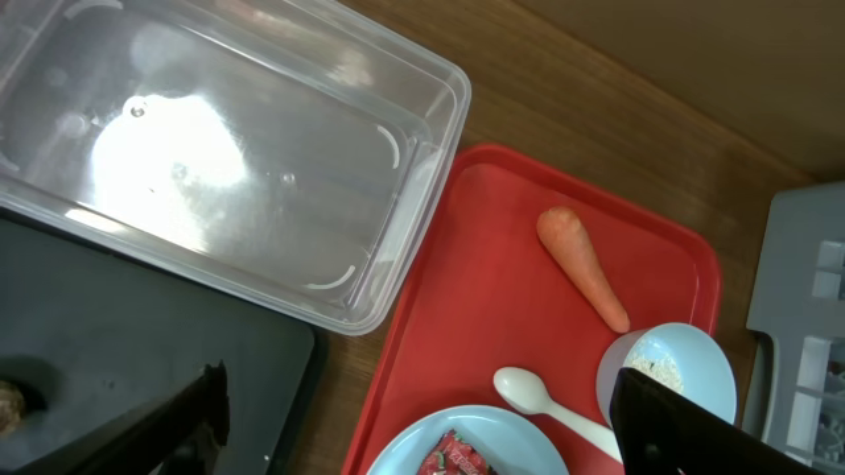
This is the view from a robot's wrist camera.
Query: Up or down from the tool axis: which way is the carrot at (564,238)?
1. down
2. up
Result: 1.
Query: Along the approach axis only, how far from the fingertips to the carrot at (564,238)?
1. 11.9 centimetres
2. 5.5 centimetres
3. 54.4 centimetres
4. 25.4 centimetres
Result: 4.
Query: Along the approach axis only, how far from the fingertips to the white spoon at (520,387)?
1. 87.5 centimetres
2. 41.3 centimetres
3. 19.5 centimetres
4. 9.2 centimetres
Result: 3.
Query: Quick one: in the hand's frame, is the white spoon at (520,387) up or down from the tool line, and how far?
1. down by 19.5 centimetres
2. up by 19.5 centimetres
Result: 1.
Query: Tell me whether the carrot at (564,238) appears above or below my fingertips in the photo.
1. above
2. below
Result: 1.
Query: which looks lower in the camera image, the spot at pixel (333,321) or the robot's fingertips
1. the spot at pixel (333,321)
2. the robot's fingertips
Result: 2.
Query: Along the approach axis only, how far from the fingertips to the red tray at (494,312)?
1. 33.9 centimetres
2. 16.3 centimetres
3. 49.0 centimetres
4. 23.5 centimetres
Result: 4.
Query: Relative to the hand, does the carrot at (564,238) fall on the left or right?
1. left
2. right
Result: 2.
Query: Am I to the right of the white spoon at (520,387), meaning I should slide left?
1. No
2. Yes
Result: 1.
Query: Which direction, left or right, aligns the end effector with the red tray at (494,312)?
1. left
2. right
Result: 2.
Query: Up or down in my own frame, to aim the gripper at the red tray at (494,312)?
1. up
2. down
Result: 2.
